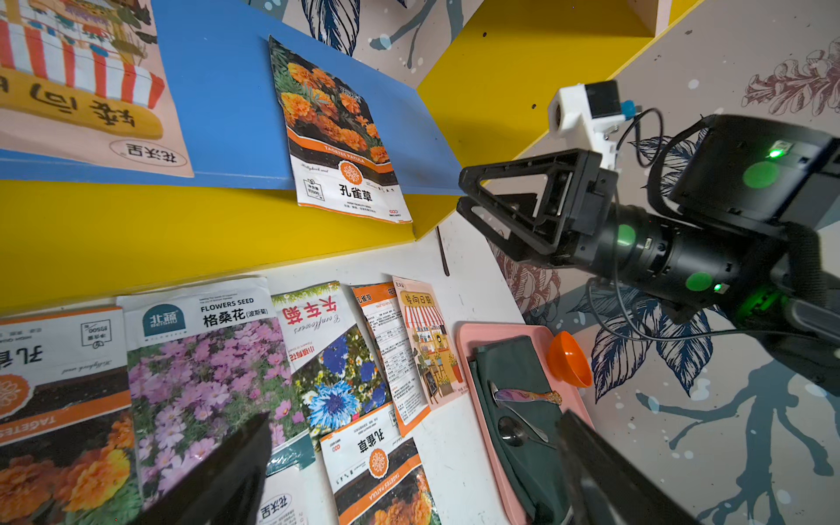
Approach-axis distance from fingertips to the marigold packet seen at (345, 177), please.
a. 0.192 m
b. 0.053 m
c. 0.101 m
a
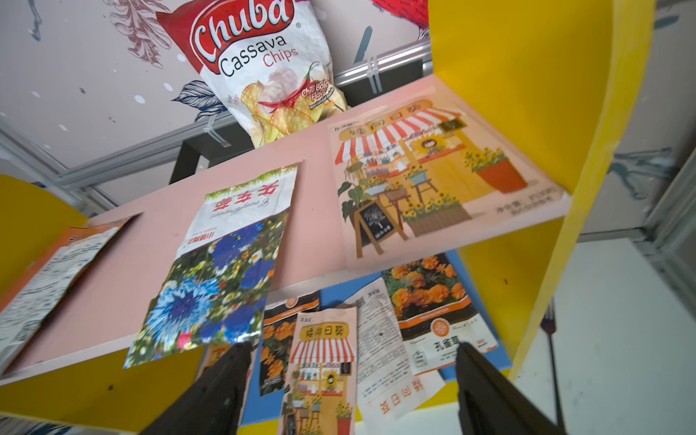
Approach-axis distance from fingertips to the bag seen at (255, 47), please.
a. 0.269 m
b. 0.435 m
a
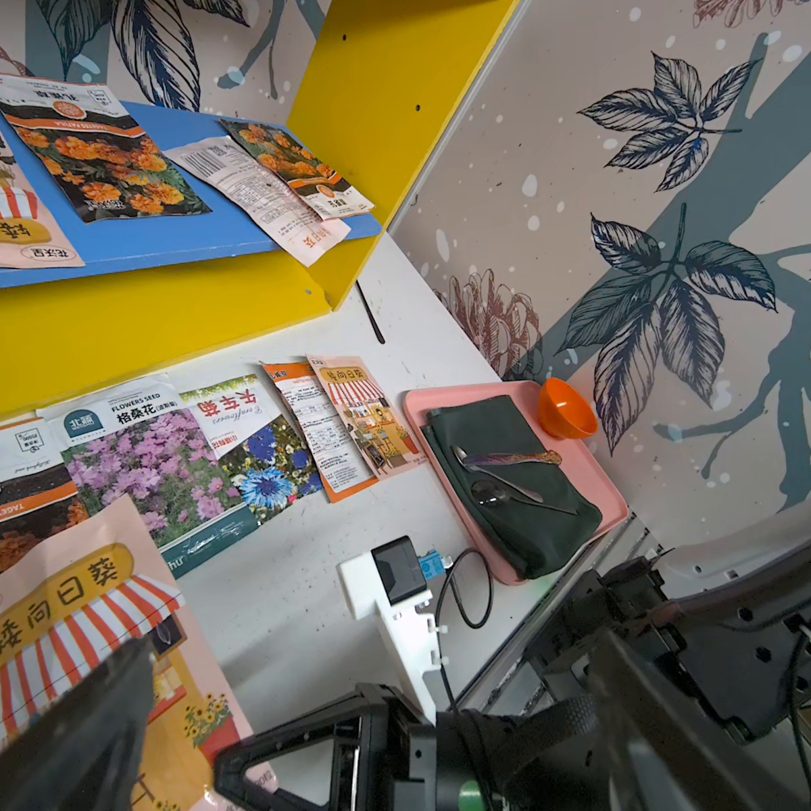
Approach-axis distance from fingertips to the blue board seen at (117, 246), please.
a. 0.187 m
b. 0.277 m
b
